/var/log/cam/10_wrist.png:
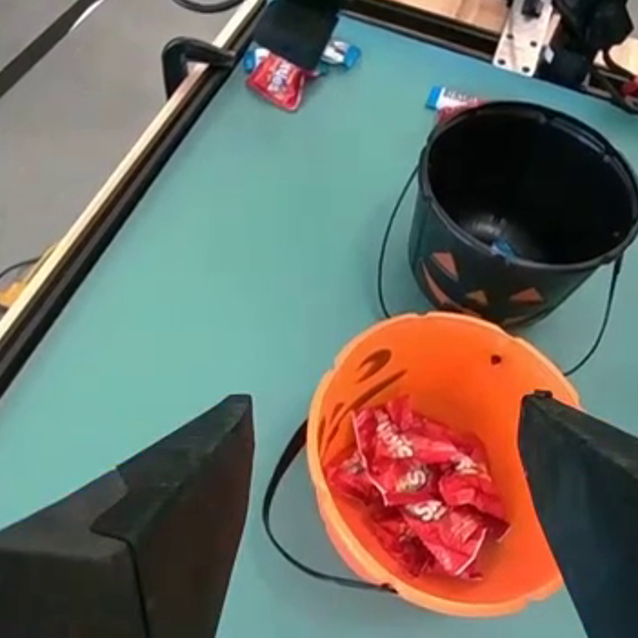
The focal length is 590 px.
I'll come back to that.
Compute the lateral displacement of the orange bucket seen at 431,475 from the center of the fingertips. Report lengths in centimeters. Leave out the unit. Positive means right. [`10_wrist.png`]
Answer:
5.8
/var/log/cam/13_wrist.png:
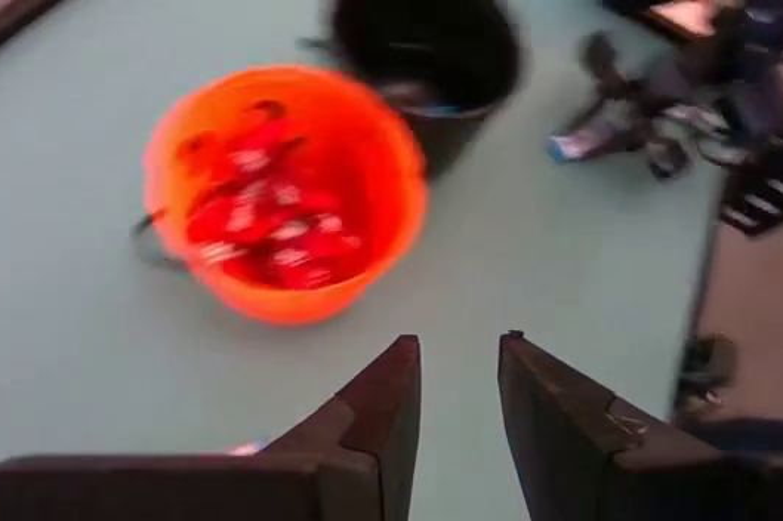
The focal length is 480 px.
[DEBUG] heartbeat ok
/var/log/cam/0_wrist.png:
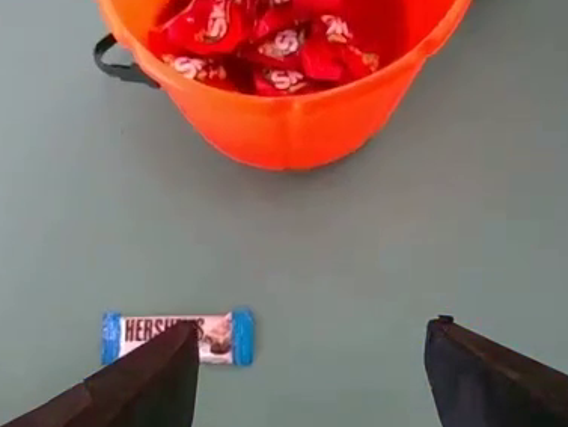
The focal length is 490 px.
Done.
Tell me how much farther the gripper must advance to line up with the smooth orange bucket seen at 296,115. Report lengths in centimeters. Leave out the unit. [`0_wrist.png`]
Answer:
11.3
